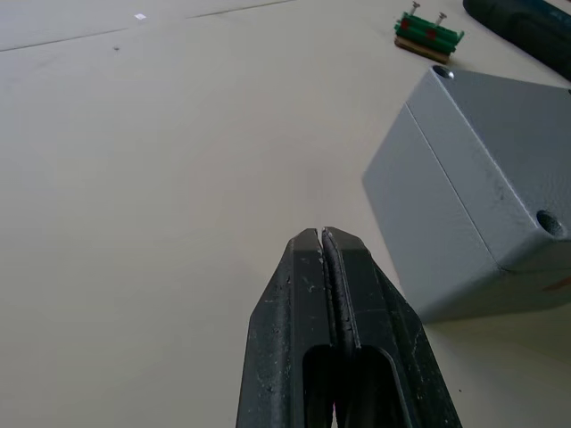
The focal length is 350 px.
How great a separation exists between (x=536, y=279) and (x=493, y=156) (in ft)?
0.13

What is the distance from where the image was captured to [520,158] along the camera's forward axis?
0.322 ft

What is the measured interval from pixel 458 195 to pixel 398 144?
3.7 centimetres

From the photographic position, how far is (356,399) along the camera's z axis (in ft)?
0.20

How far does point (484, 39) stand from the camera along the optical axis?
12.41 inches

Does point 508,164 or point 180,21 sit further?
point 180,21

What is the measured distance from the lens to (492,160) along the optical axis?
9.6 centimetres

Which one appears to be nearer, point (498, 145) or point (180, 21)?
point (498, 145)

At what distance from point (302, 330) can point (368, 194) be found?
0.11m

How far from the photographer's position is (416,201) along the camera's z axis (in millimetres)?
129

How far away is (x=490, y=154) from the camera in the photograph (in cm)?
9.6

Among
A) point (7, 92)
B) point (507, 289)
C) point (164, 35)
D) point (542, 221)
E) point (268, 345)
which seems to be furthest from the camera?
point (164, 35)

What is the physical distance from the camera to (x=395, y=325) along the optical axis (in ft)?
0.21

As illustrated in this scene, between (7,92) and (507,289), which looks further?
(7,92)

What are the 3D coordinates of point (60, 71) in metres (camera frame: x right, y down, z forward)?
(-0.106, -0.067, 0.163)

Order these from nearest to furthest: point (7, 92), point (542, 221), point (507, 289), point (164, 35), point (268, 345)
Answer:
1. point (268, 345)
2. point (542, 221)
3. point (507, 289)
4. point (7, 92)
5. point (164, 35)

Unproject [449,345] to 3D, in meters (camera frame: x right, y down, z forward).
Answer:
(0.060, 0.048, 0.127)

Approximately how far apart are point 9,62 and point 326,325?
0.615 feet

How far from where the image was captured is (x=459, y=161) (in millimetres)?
108

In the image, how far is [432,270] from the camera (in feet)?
0.39

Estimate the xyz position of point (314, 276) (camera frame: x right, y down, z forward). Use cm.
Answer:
(0.6, 1.3, 7.1)

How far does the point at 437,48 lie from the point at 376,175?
0.17m

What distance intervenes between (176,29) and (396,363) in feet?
0.70
